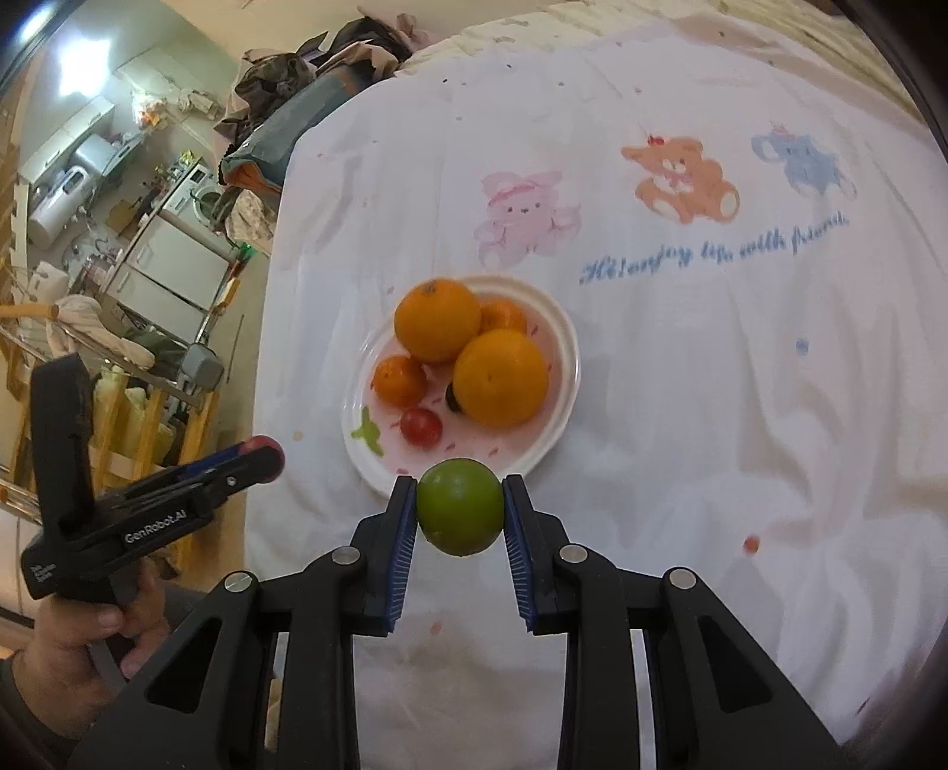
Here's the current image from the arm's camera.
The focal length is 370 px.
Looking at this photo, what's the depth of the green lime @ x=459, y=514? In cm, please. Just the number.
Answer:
10.7
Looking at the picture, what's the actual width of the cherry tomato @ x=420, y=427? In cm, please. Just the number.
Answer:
3.5
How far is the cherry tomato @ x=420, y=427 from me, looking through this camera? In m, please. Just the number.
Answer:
0.268
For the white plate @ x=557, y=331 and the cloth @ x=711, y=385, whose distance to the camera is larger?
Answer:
white plate
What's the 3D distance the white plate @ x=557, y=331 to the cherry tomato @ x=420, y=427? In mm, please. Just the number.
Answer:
122
